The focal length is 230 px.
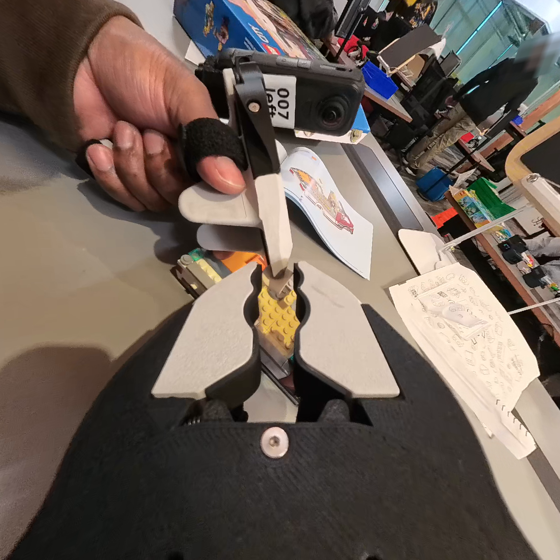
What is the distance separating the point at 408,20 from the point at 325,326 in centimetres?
474.8

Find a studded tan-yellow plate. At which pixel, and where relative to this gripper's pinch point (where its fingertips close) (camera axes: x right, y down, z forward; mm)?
[277,318], offset (-1, 39, 41)

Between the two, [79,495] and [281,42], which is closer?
[79,495]

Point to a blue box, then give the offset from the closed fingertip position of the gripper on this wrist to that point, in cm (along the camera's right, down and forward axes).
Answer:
(242,27), offset (-4.9, -33.1, 17.1)

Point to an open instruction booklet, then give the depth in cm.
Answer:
(333,218), 31.6 cm

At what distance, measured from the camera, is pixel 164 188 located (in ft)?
0.499

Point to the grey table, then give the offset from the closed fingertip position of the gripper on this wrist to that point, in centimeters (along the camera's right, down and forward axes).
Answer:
(75, 272), offset (-13.1, 0.4, 0.8)

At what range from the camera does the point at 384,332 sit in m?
0.082

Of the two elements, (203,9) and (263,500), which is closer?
(263,500)

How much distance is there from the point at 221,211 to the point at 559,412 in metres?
0.600

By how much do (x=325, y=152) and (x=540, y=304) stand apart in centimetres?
41.7

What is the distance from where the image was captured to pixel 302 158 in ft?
1.003

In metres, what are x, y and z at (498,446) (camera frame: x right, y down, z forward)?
(0.249, 0.190, 0.269)

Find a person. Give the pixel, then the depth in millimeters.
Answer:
[472,100], 2735 millimeters

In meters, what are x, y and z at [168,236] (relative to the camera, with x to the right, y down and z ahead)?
(-0.094, -0.036, 0.197)

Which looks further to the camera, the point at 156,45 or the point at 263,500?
the point at 156,45

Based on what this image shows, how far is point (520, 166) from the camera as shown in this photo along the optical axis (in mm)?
373

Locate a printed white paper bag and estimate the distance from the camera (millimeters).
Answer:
(463,339), 309 millimeters

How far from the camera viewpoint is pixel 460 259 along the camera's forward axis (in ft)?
9.728

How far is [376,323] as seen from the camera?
0.281 ft

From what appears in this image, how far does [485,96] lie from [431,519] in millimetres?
4090

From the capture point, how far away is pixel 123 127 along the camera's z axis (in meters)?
0.140

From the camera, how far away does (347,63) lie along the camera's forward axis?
1.899 metres
